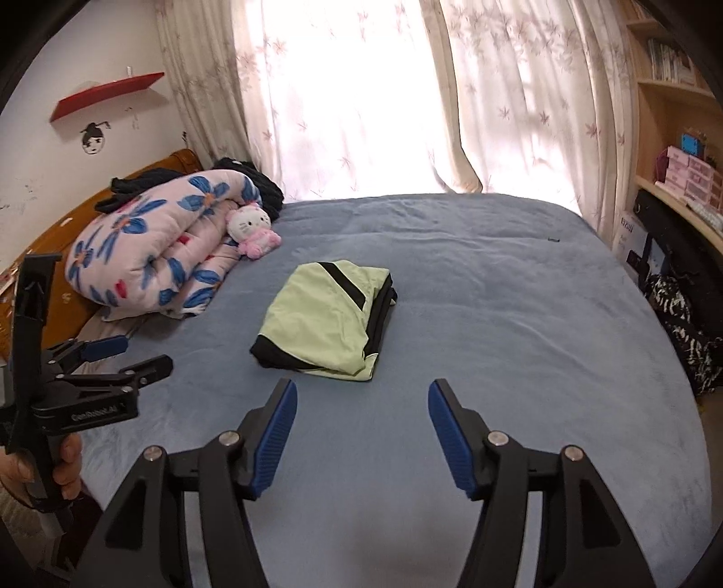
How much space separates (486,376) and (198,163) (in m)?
1.82

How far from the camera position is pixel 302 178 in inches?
49.99

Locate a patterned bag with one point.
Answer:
(683, 335)

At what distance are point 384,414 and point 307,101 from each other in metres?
1.32

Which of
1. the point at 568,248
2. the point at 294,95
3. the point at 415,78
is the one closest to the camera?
the point at 568,248

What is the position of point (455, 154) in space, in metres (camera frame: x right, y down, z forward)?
(0.403, -0.680, 1.018)

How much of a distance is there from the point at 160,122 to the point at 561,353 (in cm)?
221.7

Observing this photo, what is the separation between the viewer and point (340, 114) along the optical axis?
1043 millimetres

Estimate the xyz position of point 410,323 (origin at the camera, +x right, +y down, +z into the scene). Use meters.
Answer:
(0.103, 0.027, 0.601)

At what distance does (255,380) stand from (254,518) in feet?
0.97

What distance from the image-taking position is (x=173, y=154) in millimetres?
1175

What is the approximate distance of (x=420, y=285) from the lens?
0.69 meters

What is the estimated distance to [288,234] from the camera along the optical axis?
1071 mm

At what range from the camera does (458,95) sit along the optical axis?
83.2cm

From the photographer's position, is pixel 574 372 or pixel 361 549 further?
pixel 574 372

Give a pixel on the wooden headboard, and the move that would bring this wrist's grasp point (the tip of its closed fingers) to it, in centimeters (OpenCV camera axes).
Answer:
(183,160), offset (-107.9, -93.9, 109.6)

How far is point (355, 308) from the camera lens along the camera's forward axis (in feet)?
1.99

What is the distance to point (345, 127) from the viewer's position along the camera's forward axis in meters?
1.08

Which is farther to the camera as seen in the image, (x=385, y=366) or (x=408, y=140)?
(x=408, y=140)
